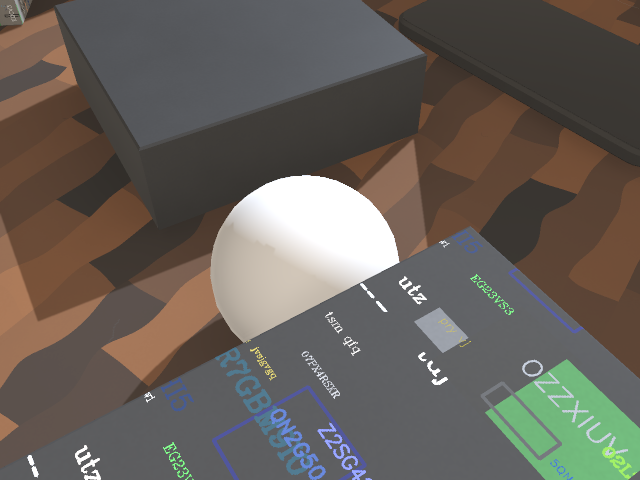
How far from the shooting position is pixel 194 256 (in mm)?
252

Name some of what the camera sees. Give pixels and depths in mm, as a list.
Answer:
- box (238,91): 254 mm

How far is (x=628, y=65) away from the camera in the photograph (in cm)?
32.0

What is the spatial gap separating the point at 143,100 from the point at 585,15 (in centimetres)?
24.4

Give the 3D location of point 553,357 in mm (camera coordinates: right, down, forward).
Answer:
(37, 18, 109)

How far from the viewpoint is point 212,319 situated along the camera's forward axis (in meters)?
0.233

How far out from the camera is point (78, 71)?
0.303m

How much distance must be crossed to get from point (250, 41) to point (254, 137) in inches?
1.87

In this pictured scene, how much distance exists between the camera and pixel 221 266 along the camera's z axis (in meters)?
0.194

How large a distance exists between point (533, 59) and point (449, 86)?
0.041 meters

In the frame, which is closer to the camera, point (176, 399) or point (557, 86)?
point (176, 399)

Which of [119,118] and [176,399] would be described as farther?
[119,118]

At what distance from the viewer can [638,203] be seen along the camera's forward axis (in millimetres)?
270

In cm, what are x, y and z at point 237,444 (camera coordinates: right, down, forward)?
(-1.2, 2.9, 9.9)

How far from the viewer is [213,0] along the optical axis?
299 millimetres

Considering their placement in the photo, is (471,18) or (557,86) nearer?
(557,86)

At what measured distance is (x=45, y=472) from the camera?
0.097 metres

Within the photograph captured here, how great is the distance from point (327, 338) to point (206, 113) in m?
0.152
